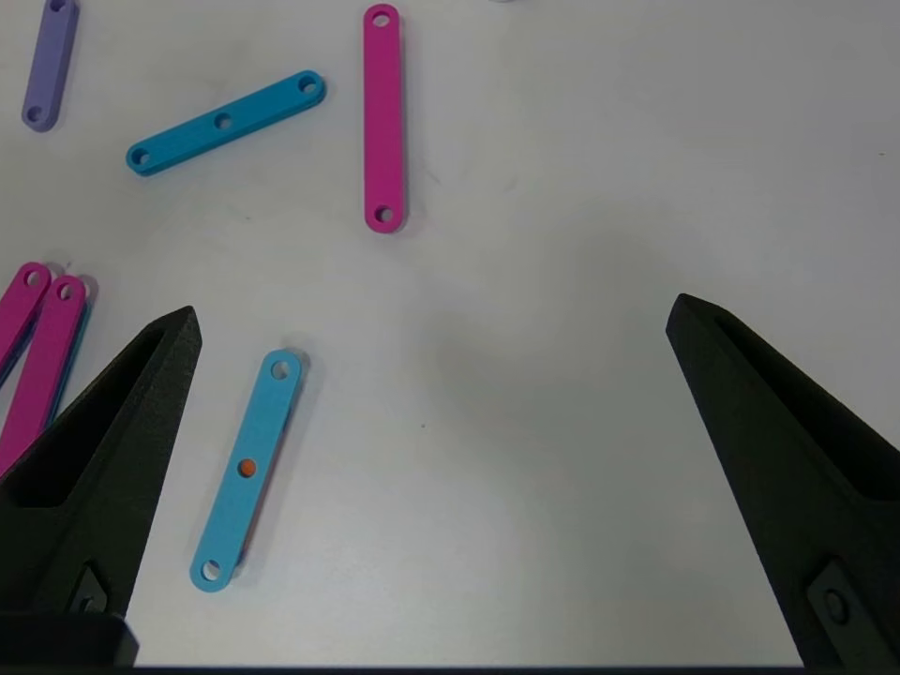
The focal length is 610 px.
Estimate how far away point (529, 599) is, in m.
0.281
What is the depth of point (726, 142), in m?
0.310
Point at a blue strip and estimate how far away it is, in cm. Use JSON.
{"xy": [281, 373], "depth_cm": 30.9}
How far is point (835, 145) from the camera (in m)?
0.304
